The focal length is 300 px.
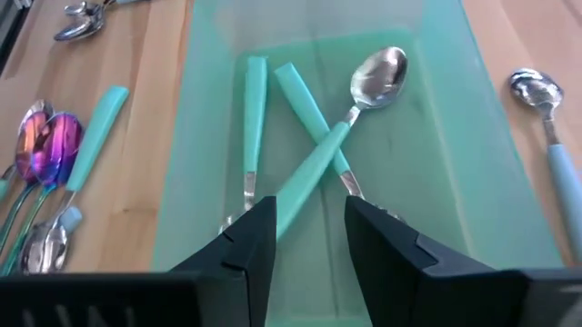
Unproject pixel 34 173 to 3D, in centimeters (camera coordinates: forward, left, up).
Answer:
(25.9, 22.5, -0.9)

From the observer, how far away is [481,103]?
0.732 ft

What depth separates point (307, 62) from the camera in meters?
0.271

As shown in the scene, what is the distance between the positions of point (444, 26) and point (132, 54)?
0.315 m

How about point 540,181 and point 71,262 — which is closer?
point 540,181

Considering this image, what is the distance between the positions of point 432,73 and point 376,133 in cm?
7.3

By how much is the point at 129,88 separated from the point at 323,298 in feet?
0.888

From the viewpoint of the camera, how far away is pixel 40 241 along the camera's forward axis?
24.0cm

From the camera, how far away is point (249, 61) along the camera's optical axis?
0.899 feet

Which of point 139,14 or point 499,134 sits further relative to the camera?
point 139,14

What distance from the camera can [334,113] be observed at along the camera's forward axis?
0.243 metres

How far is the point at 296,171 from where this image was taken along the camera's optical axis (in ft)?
0.704

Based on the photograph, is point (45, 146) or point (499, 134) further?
point (45, 146)

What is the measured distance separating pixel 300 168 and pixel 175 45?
0.684 ft

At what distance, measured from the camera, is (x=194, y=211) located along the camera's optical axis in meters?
0.232

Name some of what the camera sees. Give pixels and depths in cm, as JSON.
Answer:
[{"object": "blue-handled spoon", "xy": [546, 128], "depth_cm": 20.6}, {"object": "green tray", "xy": [455, 173], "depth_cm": 20.6}]

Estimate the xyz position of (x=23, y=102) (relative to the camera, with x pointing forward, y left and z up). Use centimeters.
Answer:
(32.3, 29.3, 6.6)

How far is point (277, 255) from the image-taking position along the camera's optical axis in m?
0.206
